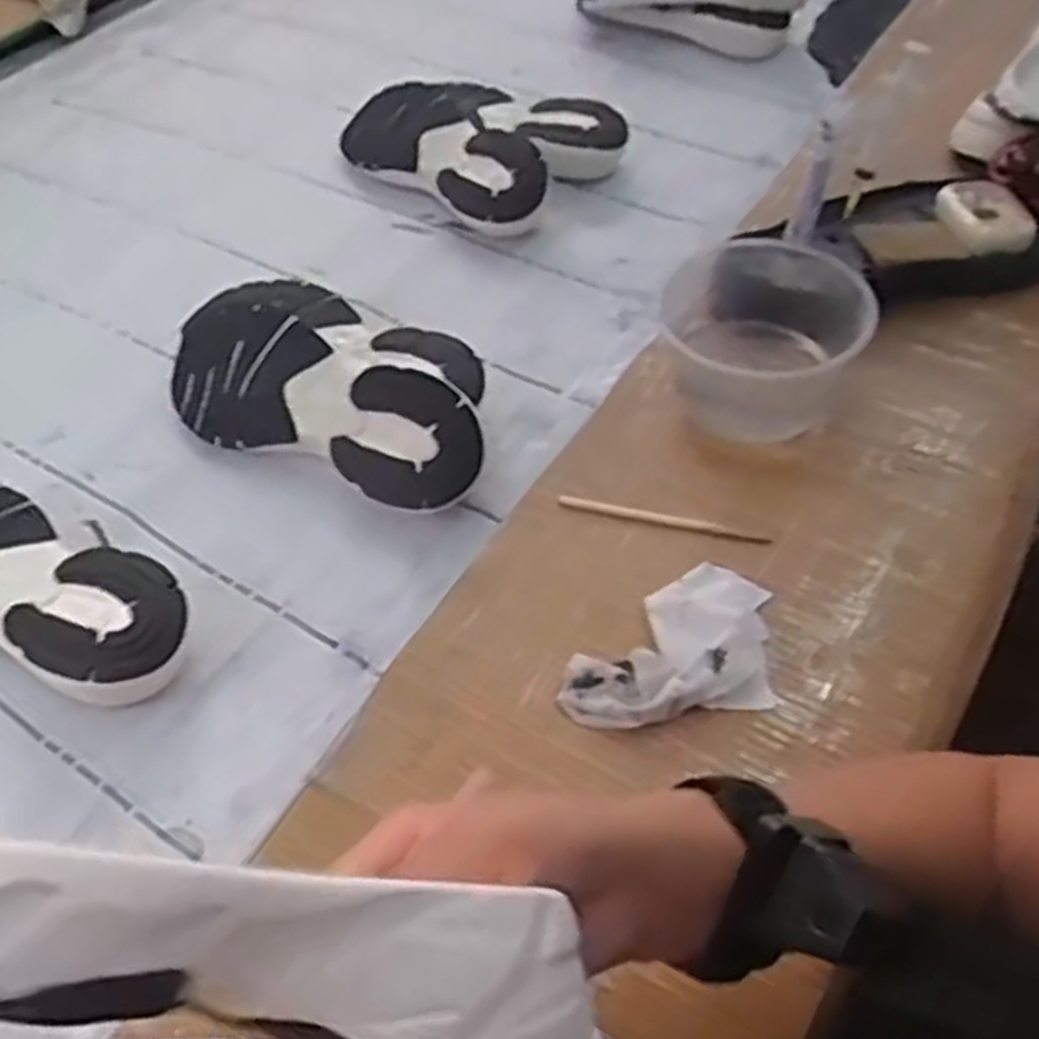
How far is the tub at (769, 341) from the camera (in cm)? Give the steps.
Opposite edges: (660, 320), (879, 320)
Actual size ≈ 14.7 cm
Size in the image = 879 − 660 = 219 px
Focal length ≈ 1010 px
Depth = focal length × actual size ÷ size in the image = 1010 × 14.7 ÷ 219 = 67.8 cm
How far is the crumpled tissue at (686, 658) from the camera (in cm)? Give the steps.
Opposite edges: (556, 699), (777, 699)
Actual size ≈ 11.9 cm
Size in the image = 777 − 556 = 221 px
Depth = focal length × actual size ÷ size in the image = 1010 × 11.9 ÷ 221 = 54.4 cm
